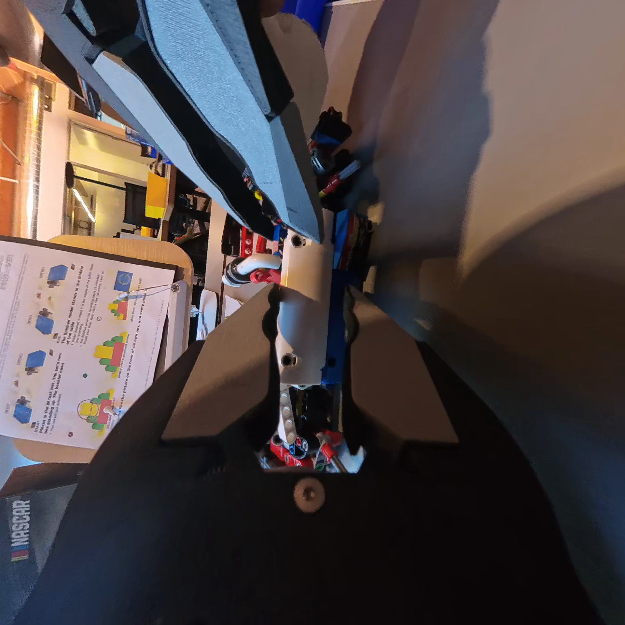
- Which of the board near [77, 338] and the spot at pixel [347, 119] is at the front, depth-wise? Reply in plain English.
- Comparing the board near [77, 338] with the spot at pixel [347, 119], the nearer to the camera is the spot at pixel [347, 119].
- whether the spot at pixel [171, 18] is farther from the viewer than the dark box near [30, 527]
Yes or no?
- no
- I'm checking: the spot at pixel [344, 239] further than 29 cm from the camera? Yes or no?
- no
